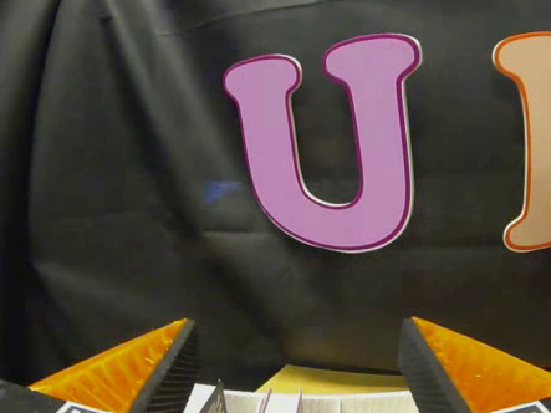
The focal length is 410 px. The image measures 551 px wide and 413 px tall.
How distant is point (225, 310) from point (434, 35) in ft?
2.087

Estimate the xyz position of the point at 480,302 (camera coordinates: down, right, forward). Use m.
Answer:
(0.177, 0.301, 0.529)

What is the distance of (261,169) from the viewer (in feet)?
1.965

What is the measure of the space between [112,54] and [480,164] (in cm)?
62.9

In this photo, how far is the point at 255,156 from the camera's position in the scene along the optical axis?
0.598m

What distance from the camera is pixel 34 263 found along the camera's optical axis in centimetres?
61.7

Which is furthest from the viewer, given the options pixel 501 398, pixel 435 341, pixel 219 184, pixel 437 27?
pixel 219 184

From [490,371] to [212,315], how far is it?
26.52 inches

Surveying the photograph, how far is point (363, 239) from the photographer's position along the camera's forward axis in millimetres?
559

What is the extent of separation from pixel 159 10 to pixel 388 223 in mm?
558

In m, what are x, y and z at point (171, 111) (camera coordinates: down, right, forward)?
(-0.175, -0.176, 0.628)

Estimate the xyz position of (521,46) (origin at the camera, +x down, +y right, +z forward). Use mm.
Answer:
(-214, 307, 387)

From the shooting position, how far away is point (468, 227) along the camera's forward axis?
492 mm

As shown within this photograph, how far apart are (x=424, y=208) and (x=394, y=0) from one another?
33.2 centimetres

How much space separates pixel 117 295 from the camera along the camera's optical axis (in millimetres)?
676

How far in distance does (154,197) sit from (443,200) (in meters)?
0.470

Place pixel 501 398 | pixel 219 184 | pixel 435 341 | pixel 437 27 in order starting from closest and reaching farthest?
pixel 501 398 < pixel 435 341 < pixel 437 27 < pixel 219 184

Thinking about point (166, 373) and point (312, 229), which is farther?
point (312, 229)

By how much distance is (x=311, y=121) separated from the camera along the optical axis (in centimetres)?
55.1

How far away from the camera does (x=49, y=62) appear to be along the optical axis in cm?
58.4

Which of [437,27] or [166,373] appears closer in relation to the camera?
[166,373]

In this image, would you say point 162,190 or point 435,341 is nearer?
point 435,341

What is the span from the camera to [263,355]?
30.04 inches
